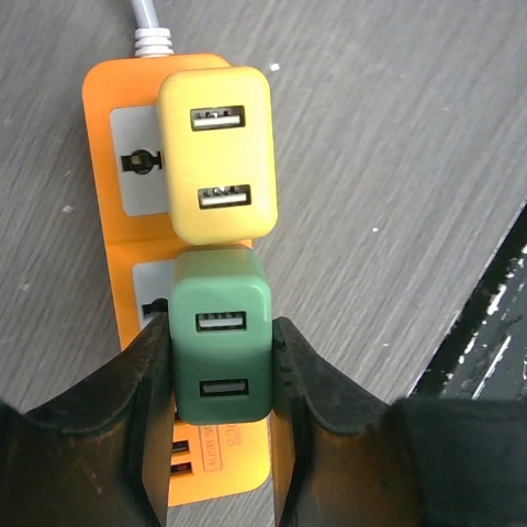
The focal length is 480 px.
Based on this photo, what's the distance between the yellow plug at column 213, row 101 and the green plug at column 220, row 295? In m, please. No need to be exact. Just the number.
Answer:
0.04
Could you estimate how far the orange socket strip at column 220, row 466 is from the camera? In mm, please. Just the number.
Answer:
173
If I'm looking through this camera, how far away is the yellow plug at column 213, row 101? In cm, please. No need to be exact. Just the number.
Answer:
11
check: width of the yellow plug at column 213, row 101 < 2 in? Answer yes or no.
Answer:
Yes.
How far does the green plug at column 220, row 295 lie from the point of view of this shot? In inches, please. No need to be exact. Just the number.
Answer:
4
